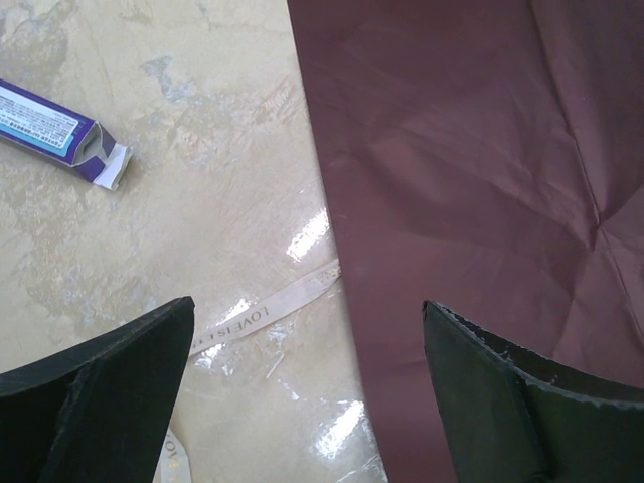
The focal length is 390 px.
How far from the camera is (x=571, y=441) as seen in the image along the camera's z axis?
6.0 centimetres

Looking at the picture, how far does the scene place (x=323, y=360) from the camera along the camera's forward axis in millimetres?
362

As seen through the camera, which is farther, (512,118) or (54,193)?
(512,118)

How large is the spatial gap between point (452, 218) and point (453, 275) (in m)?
0.056

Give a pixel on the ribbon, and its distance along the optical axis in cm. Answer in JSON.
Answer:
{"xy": [272, 311], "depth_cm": 36.6}

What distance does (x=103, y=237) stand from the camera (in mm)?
373

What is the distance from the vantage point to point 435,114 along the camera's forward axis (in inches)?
16.09

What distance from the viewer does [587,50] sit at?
0.430 metres

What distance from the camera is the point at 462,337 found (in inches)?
4.19

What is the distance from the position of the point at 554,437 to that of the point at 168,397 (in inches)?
4.26

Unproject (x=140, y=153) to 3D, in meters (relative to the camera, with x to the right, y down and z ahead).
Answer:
(-0.188, -0.091, 0.389)

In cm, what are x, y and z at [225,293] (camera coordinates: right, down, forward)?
(-9.6, 4.6, 36.9)

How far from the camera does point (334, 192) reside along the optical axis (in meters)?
0.386

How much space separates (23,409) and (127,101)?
1.335 ft

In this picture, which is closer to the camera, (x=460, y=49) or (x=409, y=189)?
(x=409, y=189)

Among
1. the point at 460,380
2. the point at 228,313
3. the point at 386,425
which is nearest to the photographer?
the point at 460,380

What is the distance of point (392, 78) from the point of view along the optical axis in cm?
41.3

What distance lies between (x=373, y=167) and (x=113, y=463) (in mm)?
343
